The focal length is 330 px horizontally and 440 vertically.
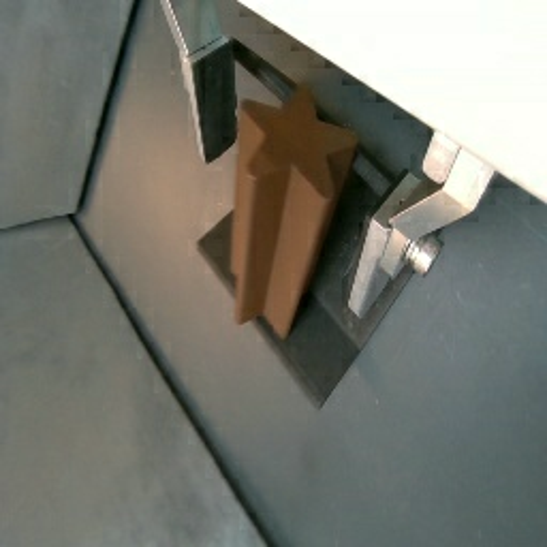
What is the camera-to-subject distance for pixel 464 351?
192 mm

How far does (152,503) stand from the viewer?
277 mm

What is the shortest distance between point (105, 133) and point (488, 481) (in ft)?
1.252

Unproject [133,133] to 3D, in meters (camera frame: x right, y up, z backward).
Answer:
(-0.127, 0.100, -0.316)

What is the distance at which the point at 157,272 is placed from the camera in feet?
1.042

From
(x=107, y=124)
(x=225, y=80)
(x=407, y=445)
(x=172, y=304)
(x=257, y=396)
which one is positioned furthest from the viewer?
(x=107, y=124)

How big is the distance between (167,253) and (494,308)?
253 mm

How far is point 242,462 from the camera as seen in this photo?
0.286 m

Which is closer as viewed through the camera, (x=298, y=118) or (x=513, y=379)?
(x=298, y=118)

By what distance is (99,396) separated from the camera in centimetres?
30.8

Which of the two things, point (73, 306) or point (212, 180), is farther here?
point (73, 306)

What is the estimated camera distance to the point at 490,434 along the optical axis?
0.189 m

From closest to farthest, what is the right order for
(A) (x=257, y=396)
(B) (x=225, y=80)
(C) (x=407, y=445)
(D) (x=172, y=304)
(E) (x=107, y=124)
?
1. (B) (x=225, y=80)
2. (C) (x=407, y=445)
3. (A) (x=257, y=396)
4. (D) (x=172, y=304)
5. (E) (x=107, y=124)

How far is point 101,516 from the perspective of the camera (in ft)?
0.899

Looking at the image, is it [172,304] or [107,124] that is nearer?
[172,304]

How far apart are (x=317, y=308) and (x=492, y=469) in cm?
12.2

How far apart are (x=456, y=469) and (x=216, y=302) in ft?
0.629

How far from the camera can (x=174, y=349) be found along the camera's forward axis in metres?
0.315

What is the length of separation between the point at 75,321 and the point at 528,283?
0.368 metres

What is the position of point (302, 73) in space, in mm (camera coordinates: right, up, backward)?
(24, 102, -227)

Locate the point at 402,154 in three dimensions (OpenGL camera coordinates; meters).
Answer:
(0.082, 0.054, -0.200)

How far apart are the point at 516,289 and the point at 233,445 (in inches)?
8.82

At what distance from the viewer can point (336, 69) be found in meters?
0.215
